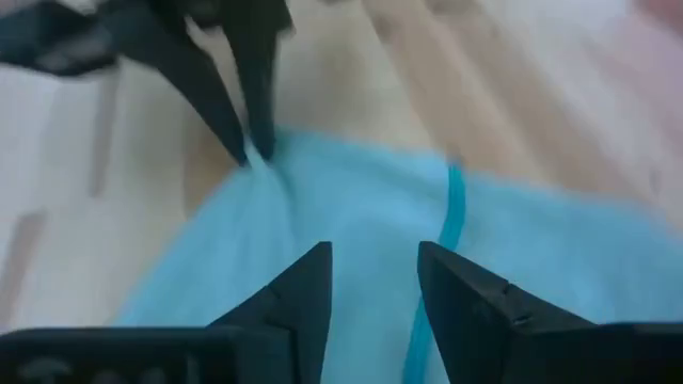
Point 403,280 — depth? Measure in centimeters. Roughly 15.0 cm from the viewpoint.
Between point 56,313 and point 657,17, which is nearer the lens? Point 56,313 is nearer the lens.
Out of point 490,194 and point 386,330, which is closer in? Point 386,330 is closer.
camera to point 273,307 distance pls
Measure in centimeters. Somewhere near 6.4 cm.
